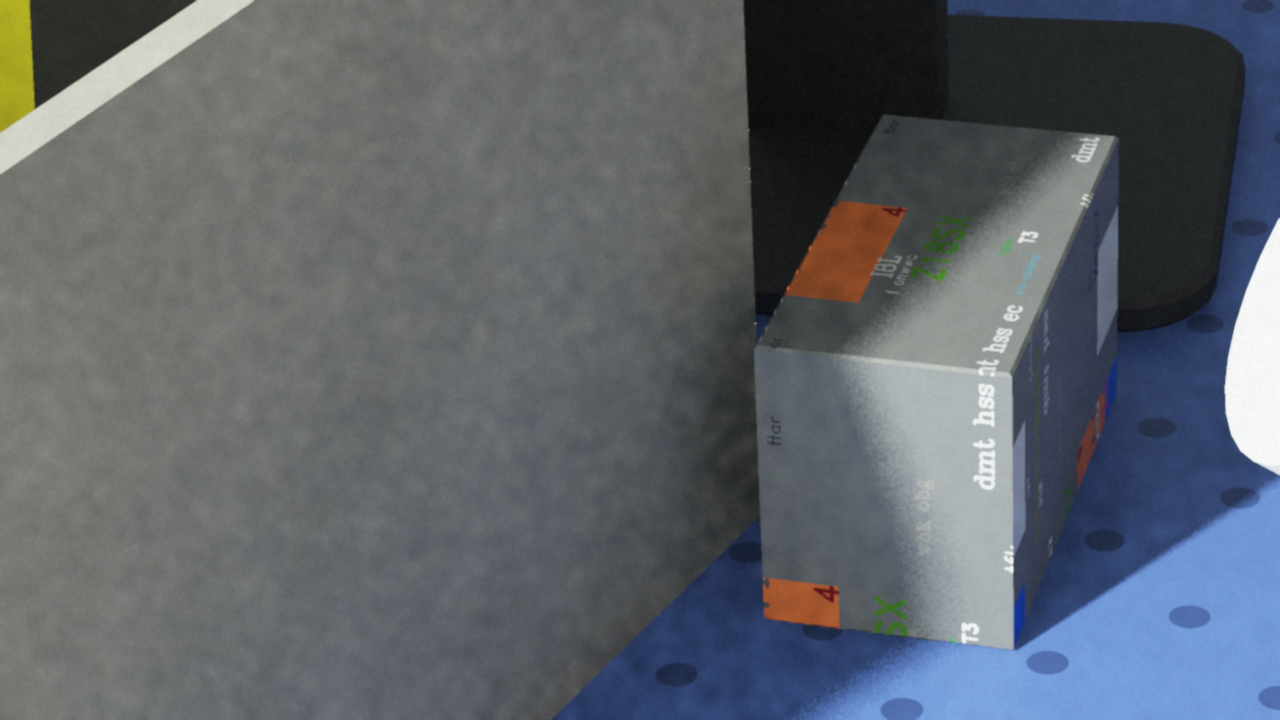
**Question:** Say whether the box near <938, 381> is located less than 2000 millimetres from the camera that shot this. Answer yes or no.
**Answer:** Yes

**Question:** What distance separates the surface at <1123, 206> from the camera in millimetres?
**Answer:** About 1196 millimetres

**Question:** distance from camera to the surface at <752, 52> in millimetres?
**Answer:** About 1235 millimetres

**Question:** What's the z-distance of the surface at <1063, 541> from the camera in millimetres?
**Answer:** About 1071 millimetres

